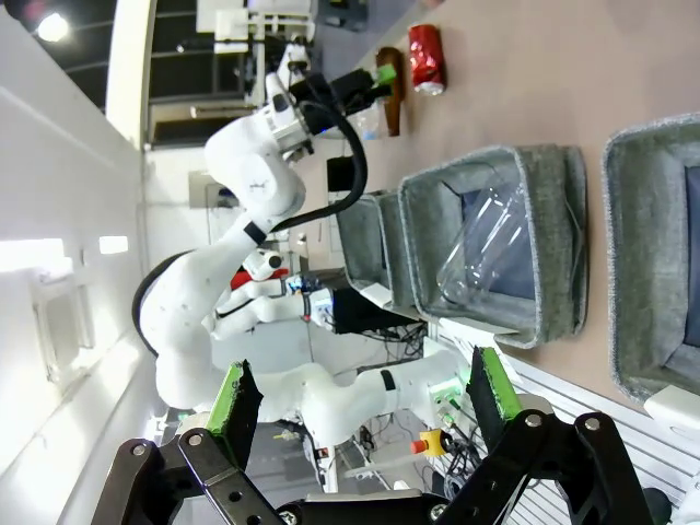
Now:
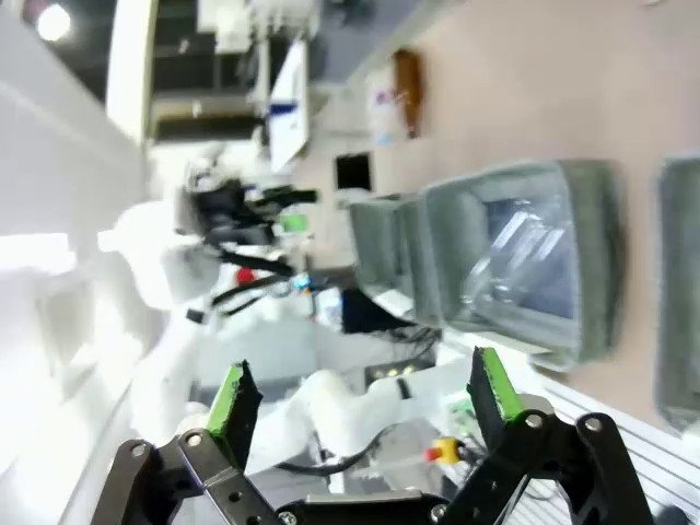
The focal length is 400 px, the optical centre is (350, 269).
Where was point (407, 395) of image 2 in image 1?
[392, 386]
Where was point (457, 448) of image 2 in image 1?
[443, 440]
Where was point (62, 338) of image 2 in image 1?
[59, 342]
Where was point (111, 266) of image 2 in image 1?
[108, 270]
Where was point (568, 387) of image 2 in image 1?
[536, 368]
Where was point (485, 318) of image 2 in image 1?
[458, 305]
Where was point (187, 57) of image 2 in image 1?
[186, 58]
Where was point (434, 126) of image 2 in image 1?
[415, 123]
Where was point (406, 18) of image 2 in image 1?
[397, 21]
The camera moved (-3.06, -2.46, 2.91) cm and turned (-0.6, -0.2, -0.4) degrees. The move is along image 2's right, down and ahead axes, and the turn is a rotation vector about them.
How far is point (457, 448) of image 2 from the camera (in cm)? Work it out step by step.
In image 1: (443, 440)
Lens distortion: too large to triangulate
Estimated depth ≈ 94.3 cm
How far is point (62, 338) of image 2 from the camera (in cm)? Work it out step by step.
In image 1: (59, 342)
Lens distortion: too large to triangulate
Estimated depth ≈ 218.0 cm
